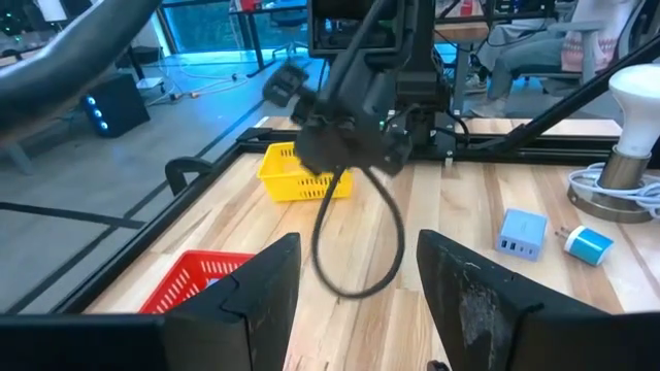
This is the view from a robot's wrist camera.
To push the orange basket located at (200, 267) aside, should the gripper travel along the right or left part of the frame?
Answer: left
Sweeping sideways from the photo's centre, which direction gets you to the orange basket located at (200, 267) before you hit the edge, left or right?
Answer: left
